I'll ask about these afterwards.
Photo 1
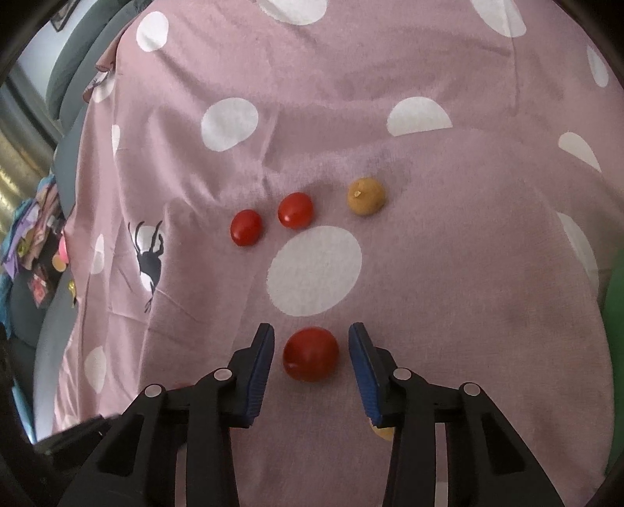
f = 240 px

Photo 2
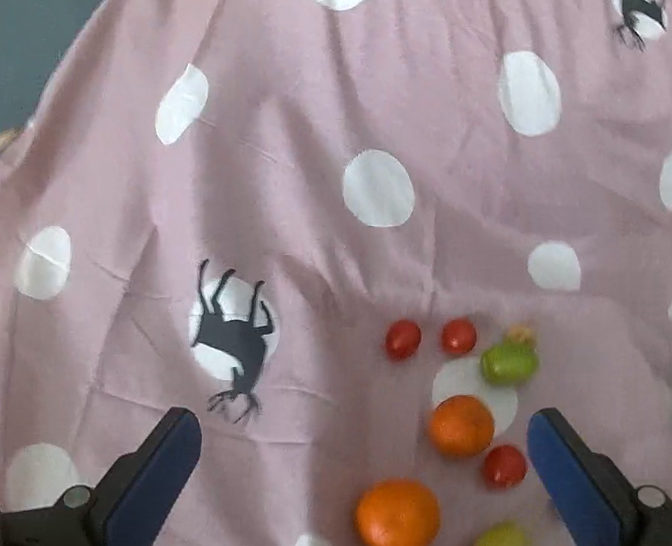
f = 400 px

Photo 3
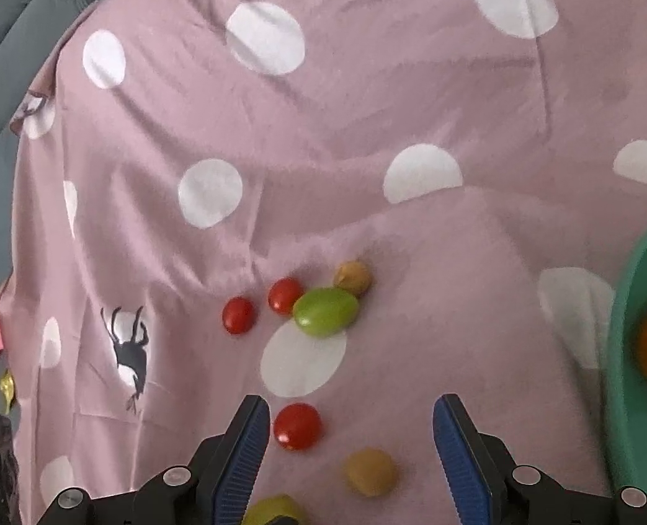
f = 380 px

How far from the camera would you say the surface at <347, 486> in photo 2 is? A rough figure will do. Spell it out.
twenty-one centimetres
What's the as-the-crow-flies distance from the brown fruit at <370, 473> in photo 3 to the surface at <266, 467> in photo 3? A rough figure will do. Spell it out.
eight centimetres
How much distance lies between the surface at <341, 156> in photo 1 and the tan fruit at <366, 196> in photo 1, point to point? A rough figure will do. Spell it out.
four centimetres
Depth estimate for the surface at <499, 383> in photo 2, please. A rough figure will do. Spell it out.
twenty-seven centimetres
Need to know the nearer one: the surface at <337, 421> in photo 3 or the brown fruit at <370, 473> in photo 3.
the brown fruit at <370, 473> in photo 3
